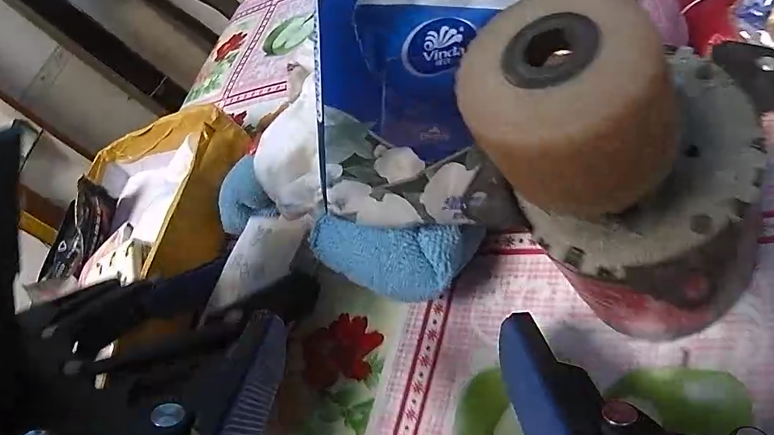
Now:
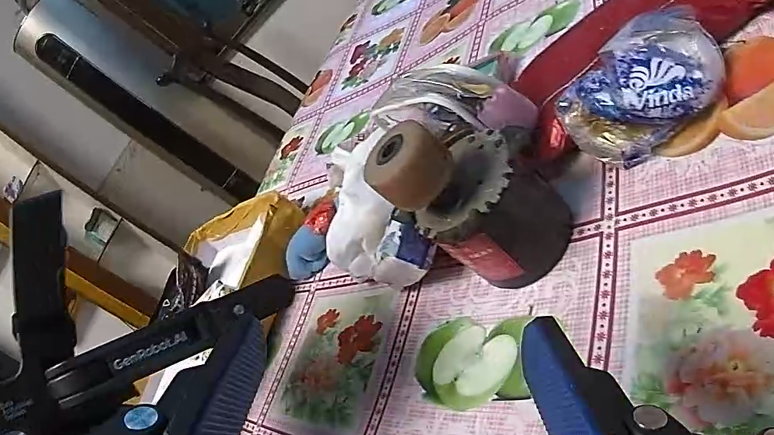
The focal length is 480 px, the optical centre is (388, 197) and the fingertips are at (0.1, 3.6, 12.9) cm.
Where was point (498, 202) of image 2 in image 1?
[752, 200]
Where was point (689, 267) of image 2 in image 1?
out of view
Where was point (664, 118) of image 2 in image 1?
out of view
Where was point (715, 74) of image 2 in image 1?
out of view
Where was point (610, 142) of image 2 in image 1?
out of view
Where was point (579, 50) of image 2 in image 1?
out of view
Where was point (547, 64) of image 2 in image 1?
out of view
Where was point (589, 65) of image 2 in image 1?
out of view
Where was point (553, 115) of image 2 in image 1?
[717, 28]
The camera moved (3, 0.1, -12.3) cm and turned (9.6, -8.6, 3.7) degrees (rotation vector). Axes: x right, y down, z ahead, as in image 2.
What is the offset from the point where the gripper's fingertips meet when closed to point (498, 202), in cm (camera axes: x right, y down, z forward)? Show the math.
In image 1: (752, 200)
Lens distortion: too large to triangulate
Depth: about 18.4 cm
Right of the camera = (x - centre x) * depth / focal length = (498 - 388) * 18.4 / 480 = 4.2 cm
Down from the camera = (y - centre y) * depth / focal length = (202 - 197) * 18.4 / 480 = 0.2 cm
Offset = (right, down, depth) - fingertips = (4.2, 0.2, 18.4) - (0.1, 3.6, 12.9) = (4.1, -3.4, 5.5) cm
Between the fingers? no
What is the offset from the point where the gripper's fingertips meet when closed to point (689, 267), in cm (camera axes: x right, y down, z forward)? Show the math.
In image 1: out of view, so can't triangulate
Depth: about 15.4 cm
Right of the camera: about 11.4 cm
Down from the camera: about 2.6 cm
Offset = (right, down, depth) - fingertips = (11.4, 2.6, 15.4) - (0.1, 3.6, 12.9) = (11.3, -1.0, 2.5) cm
Between the fingers? no
